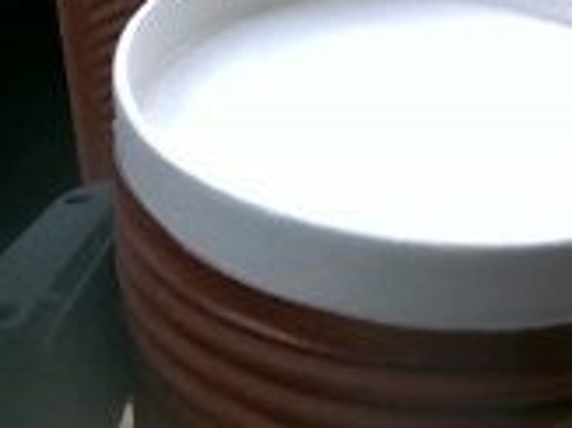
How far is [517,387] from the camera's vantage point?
5.9 centimetres

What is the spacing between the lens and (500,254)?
0.055 m

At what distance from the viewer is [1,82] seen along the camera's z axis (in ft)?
4.213

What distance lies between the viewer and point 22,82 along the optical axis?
1.303 meters

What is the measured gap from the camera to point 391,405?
0.060 m

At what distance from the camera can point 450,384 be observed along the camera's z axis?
0.194 ft

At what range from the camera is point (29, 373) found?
7.0 cm
